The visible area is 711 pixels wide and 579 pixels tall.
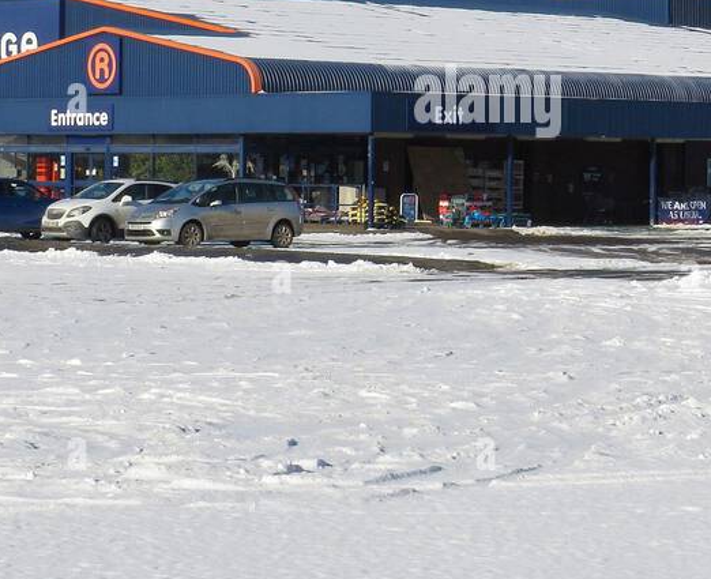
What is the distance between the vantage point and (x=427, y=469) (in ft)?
47.4

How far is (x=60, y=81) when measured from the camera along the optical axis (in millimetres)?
63998

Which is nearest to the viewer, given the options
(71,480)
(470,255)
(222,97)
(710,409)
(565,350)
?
(71,480)

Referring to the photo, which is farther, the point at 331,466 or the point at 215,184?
the point at 215,184

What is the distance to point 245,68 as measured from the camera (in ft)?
191

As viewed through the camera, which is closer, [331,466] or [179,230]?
[331,466]

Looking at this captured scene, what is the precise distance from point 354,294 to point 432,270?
24.1ft

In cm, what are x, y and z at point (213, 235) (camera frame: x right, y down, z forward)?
(-312, -121, 4763)

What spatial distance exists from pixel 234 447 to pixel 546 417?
2.96m

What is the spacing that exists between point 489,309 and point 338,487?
13.7 m

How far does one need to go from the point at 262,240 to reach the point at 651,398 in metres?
31.3

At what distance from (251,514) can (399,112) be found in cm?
4459

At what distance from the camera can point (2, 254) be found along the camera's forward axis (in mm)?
42532

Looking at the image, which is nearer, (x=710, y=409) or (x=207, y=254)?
(x=710, y=409)

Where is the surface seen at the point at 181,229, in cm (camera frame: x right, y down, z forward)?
(-378, -132, 4729)

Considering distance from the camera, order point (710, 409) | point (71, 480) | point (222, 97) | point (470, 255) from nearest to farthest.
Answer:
point (71, 480)
point (710, 409)
point (470, 255)
point (222, 97)

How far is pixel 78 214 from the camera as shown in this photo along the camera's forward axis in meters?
49.2

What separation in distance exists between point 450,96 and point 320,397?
41.4m

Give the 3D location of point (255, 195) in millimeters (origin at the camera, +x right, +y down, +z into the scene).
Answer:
(-2240, -2110, 48406)

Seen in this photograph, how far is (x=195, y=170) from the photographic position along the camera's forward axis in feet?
196

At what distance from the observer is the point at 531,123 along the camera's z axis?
59.9 meters

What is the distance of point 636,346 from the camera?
22.3 meters

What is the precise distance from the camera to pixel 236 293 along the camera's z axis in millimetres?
30385
